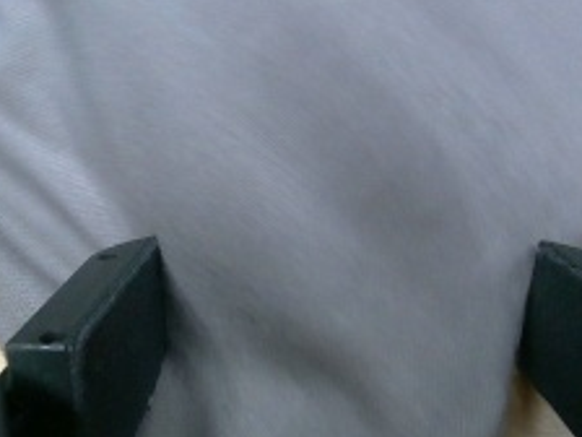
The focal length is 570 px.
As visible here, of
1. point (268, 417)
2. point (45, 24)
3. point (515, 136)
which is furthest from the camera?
point (45, 24)

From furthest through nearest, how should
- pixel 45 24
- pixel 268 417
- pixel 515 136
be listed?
pixel 45 24
pixel 515 136
pixel 268 417

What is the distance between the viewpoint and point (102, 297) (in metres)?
0.071

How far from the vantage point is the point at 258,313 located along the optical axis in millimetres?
91

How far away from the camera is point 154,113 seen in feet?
0.362

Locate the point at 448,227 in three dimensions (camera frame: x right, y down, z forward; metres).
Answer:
(0.027, 0.002, 0.097)

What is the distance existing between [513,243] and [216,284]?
51 millimetres

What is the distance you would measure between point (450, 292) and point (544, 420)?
2.8 cm

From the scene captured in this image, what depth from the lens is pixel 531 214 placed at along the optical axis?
0.099 m

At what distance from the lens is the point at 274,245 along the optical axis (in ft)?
0.311

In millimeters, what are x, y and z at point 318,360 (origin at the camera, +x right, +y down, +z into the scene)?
(4, 22, 87)

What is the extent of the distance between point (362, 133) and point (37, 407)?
0.071m

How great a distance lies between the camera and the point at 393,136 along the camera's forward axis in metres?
0.106

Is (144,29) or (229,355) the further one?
(144,29)

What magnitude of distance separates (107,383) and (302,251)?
0.127 feet

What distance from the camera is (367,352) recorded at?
0.087m

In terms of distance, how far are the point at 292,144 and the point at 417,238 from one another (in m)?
0.029

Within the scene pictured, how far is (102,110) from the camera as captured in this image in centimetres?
11.3

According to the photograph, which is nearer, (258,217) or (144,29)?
(258,217)

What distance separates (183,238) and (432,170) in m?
0.046

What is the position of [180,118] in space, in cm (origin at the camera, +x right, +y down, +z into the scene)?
(-2.1, -1.9, 10.9)

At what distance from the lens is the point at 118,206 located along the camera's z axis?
10.3 centimetres

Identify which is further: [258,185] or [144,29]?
[144,29]
